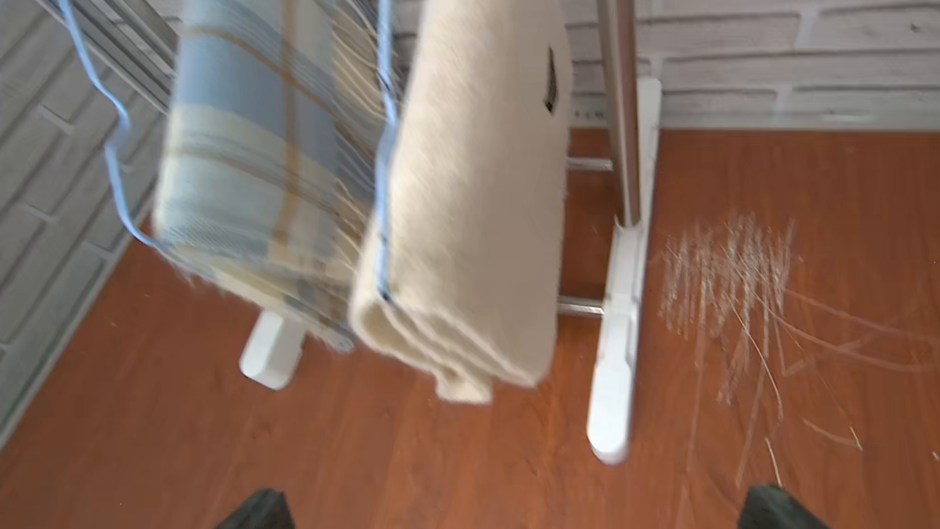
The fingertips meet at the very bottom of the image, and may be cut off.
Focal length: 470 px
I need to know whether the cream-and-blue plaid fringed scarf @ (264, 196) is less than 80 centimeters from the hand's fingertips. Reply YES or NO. YES
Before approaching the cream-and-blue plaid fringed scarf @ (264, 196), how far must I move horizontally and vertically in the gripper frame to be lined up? left: 18.4 centimeters, then down: 3.4 centimeters
